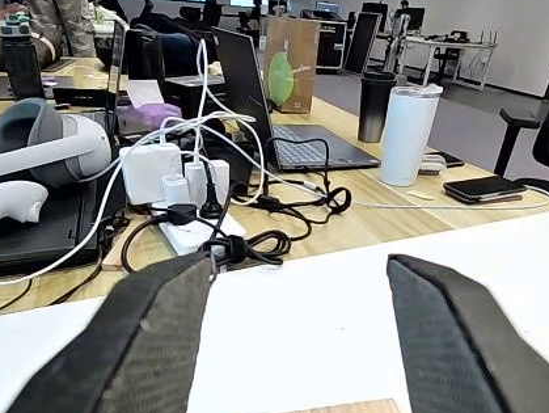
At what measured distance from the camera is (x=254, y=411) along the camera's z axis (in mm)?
294

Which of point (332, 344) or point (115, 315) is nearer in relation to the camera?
point (115, 315)

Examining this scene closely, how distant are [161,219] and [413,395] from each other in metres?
0.49

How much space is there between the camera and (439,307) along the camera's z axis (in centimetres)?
7.0

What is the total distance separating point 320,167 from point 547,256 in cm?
44.3

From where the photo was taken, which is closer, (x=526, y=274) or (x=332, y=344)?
(x=332, y=344)

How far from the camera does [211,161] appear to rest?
56.6 cm

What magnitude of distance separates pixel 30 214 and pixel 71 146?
0.12 m

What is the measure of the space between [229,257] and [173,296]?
40.4cm

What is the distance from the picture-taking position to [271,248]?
20.86 inches

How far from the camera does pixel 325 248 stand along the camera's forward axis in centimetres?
54.8

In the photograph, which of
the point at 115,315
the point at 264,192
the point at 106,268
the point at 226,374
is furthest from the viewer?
the point at 264,192

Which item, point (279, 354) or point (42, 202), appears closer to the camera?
point (279, 354)

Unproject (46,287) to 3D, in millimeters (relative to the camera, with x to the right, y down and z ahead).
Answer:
(-244, 89, 438)

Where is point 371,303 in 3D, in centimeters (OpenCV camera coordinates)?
(10.8, 10.7, 42.4)

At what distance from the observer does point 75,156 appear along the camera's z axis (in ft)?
1.94

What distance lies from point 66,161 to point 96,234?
0.469 ft

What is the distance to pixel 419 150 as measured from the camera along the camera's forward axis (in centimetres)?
75.2

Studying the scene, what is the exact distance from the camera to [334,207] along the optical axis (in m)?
0.65

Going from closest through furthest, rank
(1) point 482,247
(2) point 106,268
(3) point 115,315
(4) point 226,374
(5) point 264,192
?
1. (3) point 115,315
2. (4) point 226,374
3. (2) point 106,268
4. (1) point 482,247
5. (5) point 264,192

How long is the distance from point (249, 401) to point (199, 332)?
0.24 meters

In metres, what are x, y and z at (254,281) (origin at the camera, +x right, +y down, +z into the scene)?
(-0.023, 0.087, 0.455)

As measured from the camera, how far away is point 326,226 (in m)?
0.61
